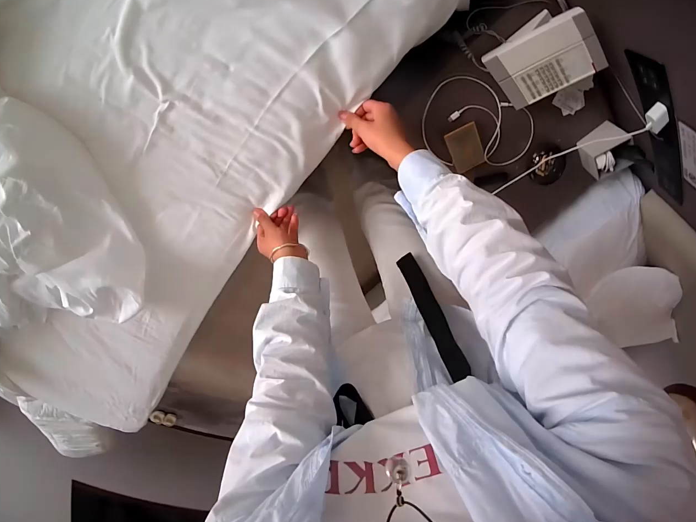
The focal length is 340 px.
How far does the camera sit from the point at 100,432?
1416 millimetres

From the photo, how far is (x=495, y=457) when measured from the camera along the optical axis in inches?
6.91

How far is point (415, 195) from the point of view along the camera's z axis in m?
0.39

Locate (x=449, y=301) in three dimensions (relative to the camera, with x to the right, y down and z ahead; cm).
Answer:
(14.9, 6.0, 47.9)

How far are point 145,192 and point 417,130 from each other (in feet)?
1.55

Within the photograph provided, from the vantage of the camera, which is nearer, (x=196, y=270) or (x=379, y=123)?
(x=379, y=123)

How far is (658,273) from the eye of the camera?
82.3 cm

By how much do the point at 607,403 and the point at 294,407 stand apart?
0.982 ft

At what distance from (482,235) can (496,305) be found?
0.08 metres

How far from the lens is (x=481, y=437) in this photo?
0.641ft

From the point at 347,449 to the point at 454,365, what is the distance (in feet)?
0.73

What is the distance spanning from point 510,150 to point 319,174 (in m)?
0.49

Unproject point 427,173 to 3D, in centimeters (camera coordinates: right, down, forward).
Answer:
(9.1, -10.2, 37.4)

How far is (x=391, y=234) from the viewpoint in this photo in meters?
0.62

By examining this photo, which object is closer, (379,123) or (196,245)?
(379,123)

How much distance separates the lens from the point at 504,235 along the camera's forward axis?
11.97 inches

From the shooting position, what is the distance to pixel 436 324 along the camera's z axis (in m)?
0.48

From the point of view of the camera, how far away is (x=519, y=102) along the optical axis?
481 millimetres

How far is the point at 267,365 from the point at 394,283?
28.2 centimetres

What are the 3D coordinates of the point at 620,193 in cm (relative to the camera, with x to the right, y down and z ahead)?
(71.1, -17.5, 65.6)
